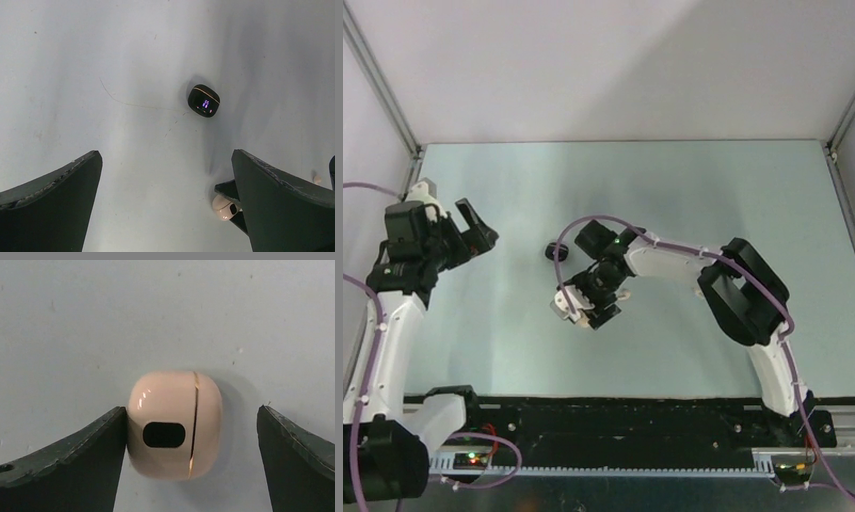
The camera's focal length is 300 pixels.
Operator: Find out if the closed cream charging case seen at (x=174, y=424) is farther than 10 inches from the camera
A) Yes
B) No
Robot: B
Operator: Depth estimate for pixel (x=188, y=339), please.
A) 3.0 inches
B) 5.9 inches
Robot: B
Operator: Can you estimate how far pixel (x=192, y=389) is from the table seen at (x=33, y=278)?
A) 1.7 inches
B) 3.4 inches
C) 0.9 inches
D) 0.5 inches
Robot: B
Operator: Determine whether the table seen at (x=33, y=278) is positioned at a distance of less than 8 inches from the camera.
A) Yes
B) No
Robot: A
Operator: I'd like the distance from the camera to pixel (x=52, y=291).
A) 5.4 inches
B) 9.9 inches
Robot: A
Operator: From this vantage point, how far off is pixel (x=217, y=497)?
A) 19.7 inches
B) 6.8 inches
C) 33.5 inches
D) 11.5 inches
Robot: B
